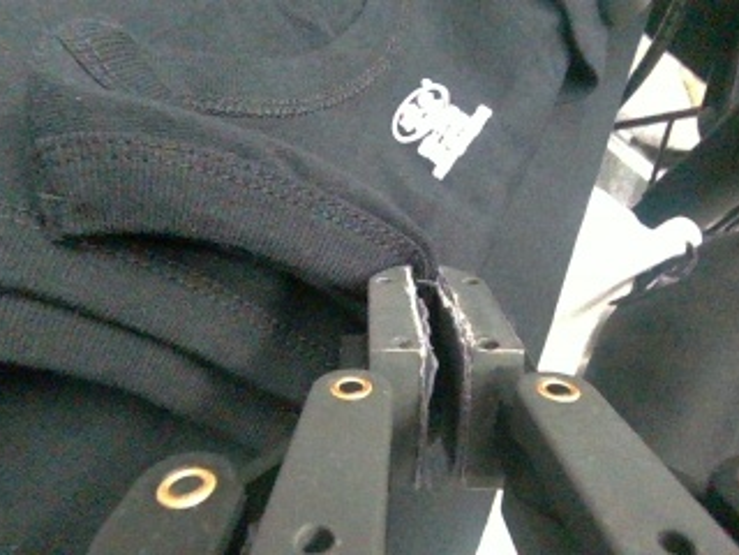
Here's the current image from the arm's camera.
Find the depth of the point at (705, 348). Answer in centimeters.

Close to 19.5 cm.

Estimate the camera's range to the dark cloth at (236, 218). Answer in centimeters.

Around 8.9 cm.

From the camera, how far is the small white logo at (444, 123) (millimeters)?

About 152 mm.

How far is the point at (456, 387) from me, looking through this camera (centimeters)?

The camera is 8.2 cm from the point at (456, 387).

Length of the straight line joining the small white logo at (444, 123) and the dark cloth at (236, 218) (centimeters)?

Around 8.7 cm.

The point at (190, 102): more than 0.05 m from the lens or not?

yes

